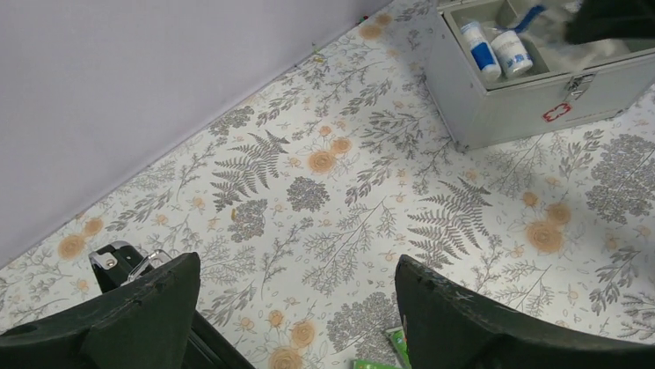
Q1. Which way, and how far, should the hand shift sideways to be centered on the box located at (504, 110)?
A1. 26.3 centimeters to the right

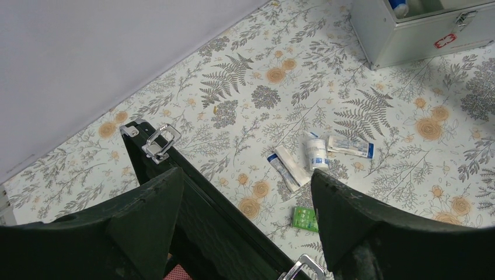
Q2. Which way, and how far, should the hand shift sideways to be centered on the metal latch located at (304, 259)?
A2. 4.8 centimeters to the right

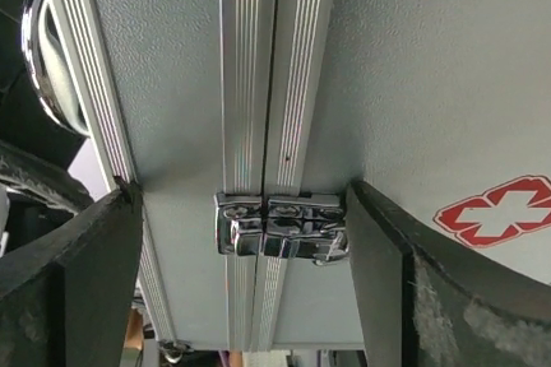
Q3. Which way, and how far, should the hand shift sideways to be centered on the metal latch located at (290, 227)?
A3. 1.3 centimeters to the right

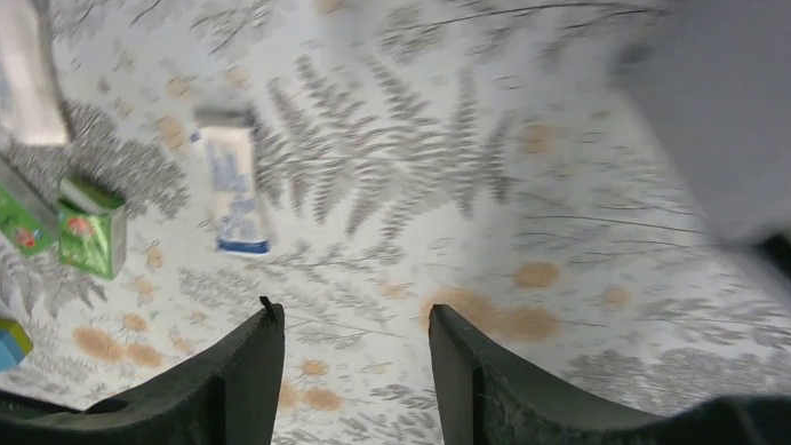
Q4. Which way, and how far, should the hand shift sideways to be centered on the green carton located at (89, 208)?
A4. 15.3 centimeters to the left

